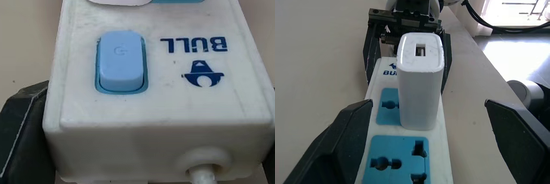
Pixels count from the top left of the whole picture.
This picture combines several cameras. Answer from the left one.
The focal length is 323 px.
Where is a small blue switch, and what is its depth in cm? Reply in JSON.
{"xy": [121, 61], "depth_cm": 7.8}
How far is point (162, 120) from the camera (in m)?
0.071
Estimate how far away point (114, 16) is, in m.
0.091
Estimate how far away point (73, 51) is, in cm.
8.3
